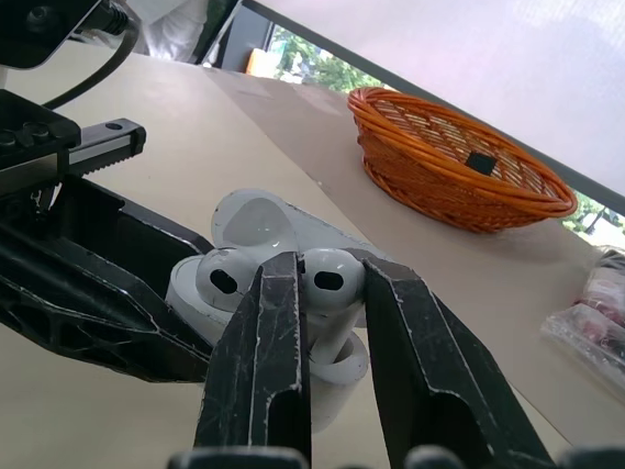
(1) How far is point (33, 243) from me, looking through this camera?
a. 72 millimetres
b. 102 millimetres
Solution: b. 102 millimetres
(2) What's the distance to point (282, 269) from the camera position?
a. 49 millimetres
b. 88 millimetres
c. 158 millimetres
d. 27 millimetres
Solution: b. 88 millimetres
(3) Where along the depth axis is point (431, 176), counting from the camera?
a. 833 millimetres
b. 180 millimetres
c. 387 millimetres
d. 83 millimetres
Solution: c. 387 millimetres
